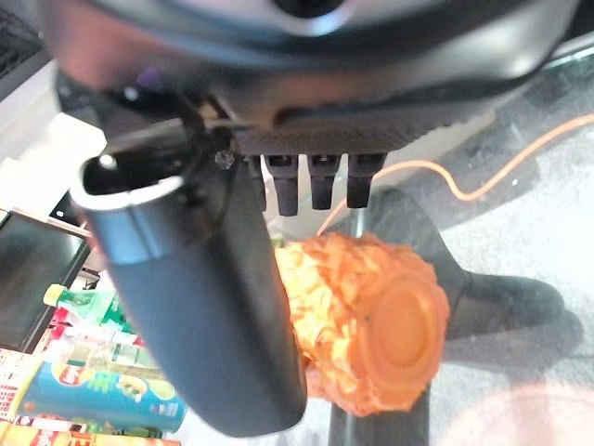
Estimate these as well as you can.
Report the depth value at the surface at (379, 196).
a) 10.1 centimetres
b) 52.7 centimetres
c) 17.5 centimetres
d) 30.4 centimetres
d
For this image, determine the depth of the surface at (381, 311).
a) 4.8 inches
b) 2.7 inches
a
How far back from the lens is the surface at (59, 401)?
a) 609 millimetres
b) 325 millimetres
b
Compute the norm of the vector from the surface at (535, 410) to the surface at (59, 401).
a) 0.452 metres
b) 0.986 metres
a
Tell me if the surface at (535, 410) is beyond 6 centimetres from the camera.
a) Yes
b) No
a
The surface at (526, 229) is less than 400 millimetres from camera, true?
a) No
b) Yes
b
